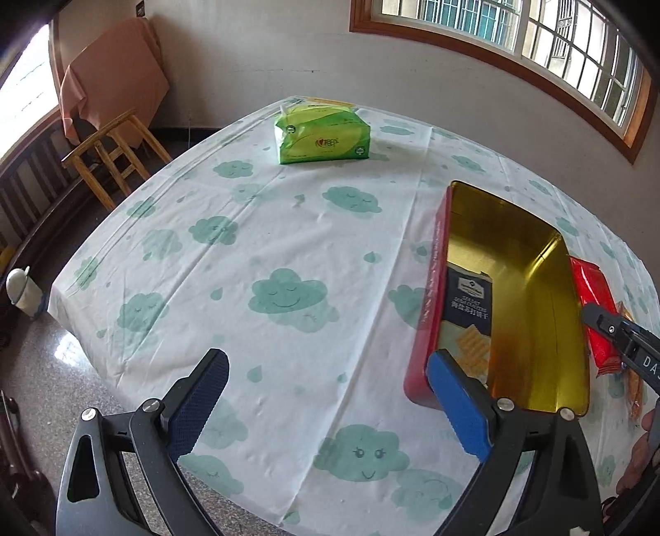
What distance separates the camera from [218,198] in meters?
0.29

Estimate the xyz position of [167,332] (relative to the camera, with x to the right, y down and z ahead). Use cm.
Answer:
(-14.4, 4.7, 19.2)

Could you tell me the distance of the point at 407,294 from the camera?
223 millimetres

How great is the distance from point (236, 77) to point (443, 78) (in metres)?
1.20

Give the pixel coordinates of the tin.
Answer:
[429,289]

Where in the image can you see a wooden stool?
[111, 157]

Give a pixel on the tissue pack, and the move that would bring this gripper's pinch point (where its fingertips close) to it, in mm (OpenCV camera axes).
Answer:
(324, 134), offset (-5, -237, 181)

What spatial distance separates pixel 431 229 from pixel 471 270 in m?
0.07

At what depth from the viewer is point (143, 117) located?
4.002 ft

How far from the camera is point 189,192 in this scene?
0.995 ft

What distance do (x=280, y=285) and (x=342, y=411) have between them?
120 mm

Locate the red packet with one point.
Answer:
[594, 297]

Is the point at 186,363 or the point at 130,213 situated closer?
the point at 186,363

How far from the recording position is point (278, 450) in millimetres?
148

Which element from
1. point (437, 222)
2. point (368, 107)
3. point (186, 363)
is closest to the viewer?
point (186, 363)

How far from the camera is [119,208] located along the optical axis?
293 millimetres

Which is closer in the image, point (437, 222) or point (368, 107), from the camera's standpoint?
point (437, 222)

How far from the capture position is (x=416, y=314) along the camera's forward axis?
0.21 metres

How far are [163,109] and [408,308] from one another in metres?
2.48

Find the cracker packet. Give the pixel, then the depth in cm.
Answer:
[468, 313], 19.2 cm

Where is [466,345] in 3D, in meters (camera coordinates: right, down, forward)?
(0.109, 0.052, 0.176)

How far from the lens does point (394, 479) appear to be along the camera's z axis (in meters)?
0.14
